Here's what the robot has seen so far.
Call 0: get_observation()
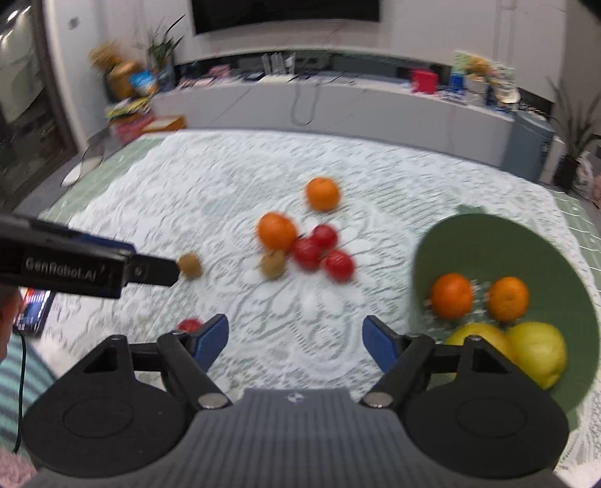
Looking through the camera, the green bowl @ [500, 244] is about 224 mm away.
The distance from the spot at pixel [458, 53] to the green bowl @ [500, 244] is 1600 mm.
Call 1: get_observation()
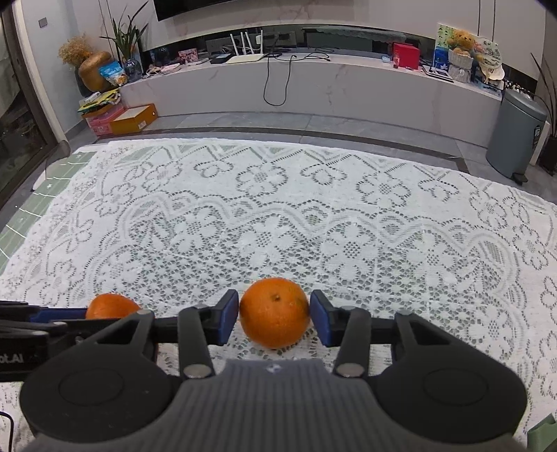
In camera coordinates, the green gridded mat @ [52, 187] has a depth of 371 mm.
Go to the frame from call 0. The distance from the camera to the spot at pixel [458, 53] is 1093 mm.
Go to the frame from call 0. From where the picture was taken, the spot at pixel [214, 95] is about 1539 mm away.
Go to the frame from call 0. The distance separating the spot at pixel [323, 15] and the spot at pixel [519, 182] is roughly 1412 mm.
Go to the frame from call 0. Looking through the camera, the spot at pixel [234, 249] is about 321 mm away.
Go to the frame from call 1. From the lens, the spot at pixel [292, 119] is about 1262 mm away.
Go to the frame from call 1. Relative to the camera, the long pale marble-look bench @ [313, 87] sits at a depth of 1148 mm.
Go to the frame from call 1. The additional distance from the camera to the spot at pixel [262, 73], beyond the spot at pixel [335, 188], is 899 mm.
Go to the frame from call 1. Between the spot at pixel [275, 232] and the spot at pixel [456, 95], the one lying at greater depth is the spot at pixel [456, 95].
